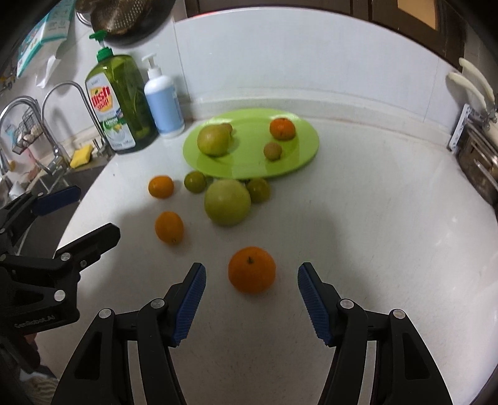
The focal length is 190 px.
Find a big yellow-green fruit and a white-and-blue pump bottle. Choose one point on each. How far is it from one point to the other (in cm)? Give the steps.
Big yellow-green fruit: pixel (227, 200), depth ≈ 18.4 cm
White-and-blue pump bottle: pixel (159, 90), depth ≈ 26.5 cm
Gap across the image ≈ 25.3 cm
Depth gap = 26.5 - 18.4 = 8.1 cm
Total distance = √(gap across the image² + depth gap²) = √(25.3² + 8.1²) = 26.6 cm
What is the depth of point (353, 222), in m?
0.200
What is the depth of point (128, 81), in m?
0.234
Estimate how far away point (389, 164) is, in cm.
26.2
